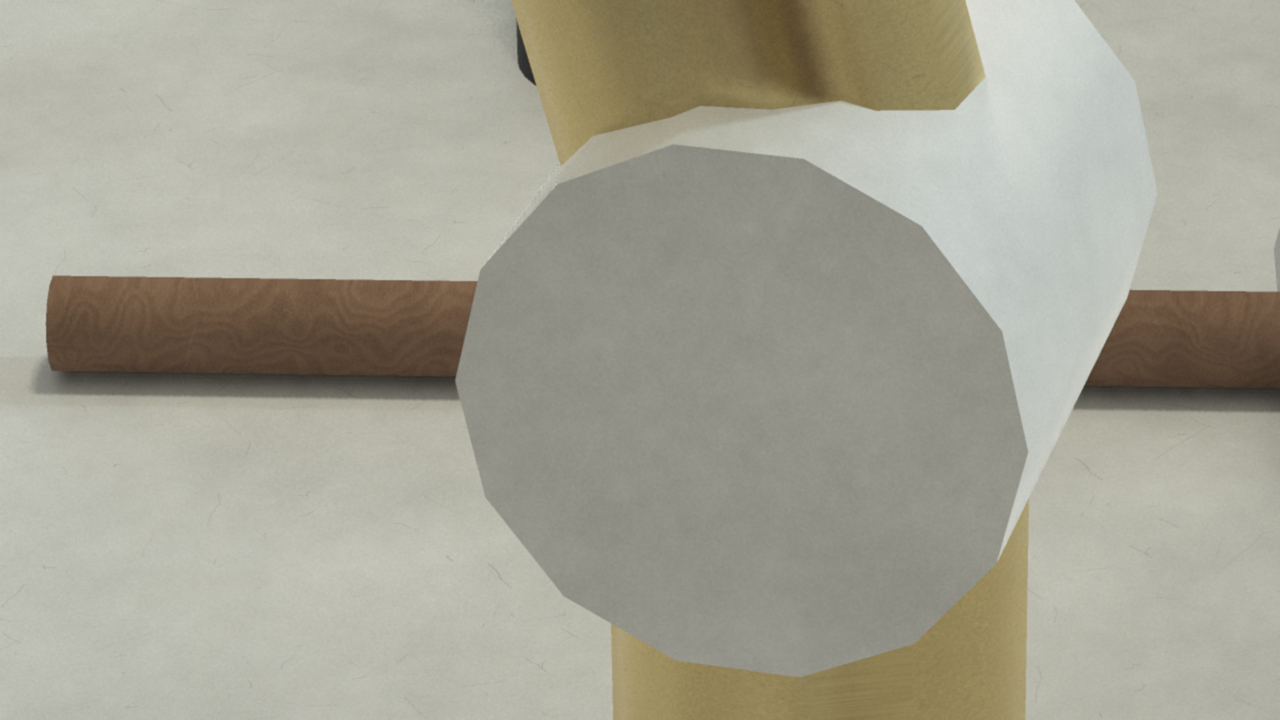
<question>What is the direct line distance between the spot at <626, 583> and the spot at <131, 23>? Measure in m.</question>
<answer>0.65</answer>
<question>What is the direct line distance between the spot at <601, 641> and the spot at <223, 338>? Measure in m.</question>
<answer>0.17</answer>
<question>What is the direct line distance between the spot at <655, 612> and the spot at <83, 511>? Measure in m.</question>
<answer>0.36</answer>
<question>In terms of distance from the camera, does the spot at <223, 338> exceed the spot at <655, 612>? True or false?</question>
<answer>true</answer>
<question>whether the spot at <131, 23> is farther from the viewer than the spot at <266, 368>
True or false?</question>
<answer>true</answer>
